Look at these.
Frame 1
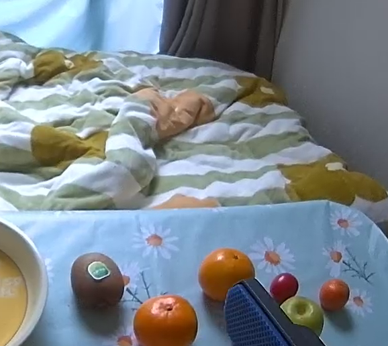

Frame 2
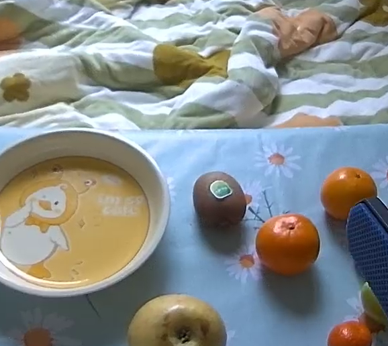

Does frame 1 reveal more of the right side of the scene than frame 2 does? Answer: yes
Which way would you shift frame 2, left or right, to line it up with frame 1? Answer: left
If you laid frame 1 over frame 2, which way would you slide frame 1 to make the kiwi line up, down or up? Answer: up
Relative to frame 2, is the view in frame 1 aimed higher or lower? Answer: higher
